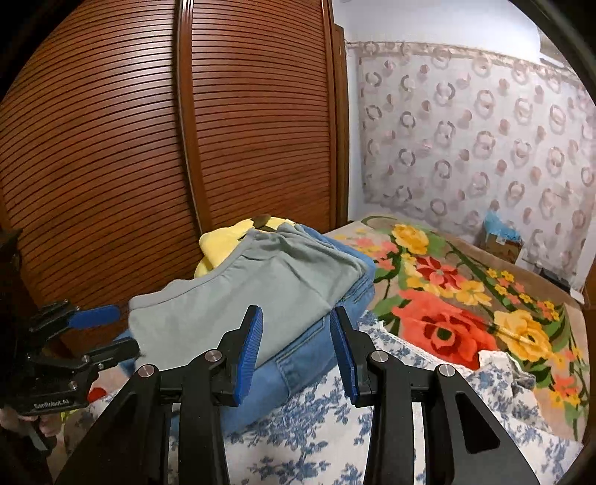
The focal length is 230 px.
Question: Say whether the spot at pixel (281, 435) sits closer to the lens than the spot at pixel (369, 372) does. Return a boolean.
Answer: false

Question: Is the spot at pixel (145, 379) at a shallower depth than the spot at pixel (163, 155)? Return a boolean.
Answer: true

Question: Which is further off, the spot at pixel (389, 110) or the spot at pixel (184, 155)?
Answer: spot at pixel (389, 110)

